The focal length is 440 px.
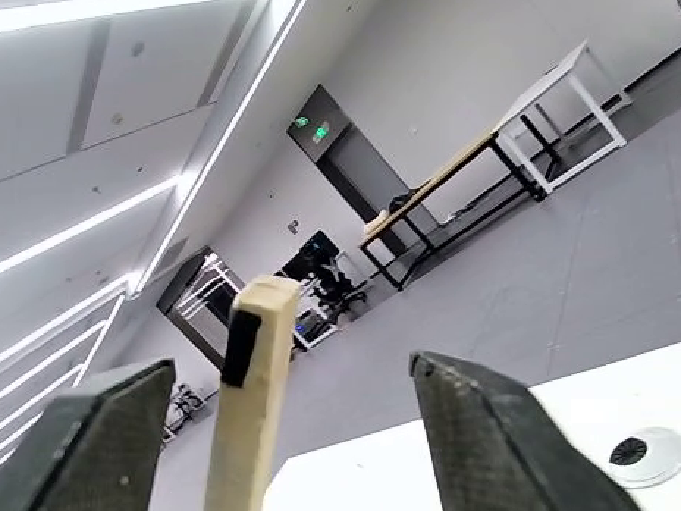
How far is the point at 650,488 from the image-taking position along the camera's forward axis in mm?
298

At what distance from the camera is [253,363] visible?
0.333 feet

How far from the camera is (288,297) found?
11.0 cm

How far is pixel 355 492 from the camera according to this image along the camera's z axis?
0.56m

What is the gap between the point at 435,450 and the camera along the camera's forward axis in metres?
0.09

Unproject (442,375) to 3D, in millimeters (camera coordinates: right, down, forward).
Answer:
(19, 23, 83)

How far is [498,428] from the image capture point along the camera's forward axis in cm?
6.5

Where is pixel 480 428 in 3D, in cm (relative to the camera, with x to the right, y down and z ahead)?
(2.2, 2.7, 6.9)

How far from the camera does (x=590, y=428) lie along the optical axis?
38.2 centimetres

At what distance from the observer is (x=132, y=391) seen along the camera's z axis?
7.3 cm

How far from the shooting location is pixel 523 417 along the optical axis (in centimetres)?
6.7

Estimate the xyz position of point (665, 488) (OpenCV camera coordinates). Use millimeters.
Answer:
(214, 153, 291)
